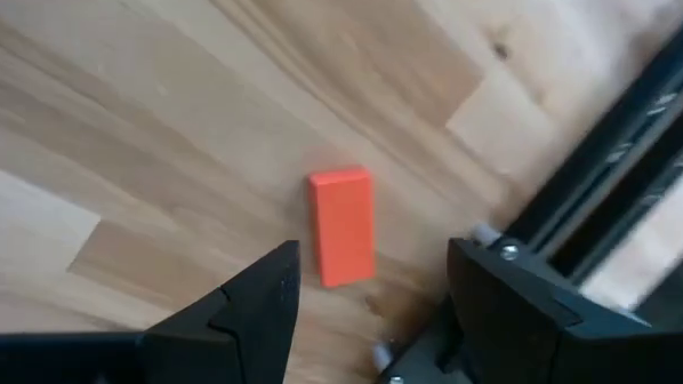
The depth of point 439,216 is nine inches.
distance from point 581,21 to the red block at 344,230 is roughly seven inches
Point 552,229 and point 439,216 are three inches apart.
